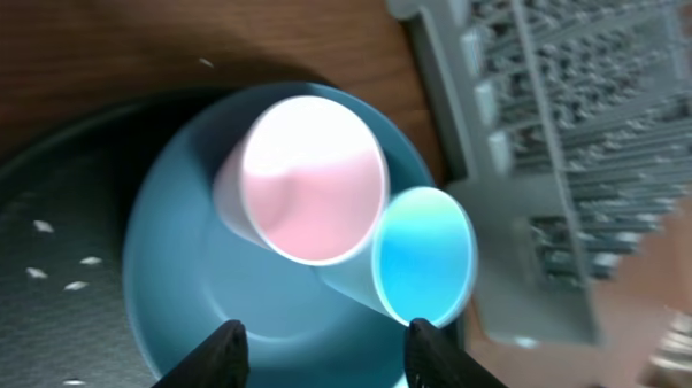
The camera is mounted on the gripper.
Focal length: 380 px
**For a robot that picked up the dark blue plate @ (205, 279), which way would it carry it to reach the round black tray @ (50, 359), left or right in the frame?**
Left.

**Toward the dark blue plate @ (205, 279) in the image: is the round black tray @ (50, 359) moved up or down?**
Up.

